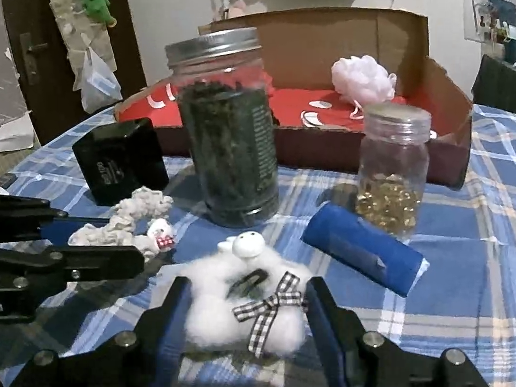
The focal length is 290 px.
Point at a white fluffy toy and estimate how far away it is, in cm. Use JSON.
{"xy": [271, 325], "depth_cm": 9.9}
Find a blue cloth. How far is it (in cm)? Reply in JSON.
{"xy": [335, 231], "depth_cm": 16.5}
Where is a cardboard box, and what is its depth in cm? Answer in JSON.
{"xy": [303, 42], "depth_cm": 39.9}
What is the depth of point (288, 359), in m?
0.121
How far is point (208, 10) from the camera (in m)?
1.214
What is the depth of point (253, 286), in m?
0.118
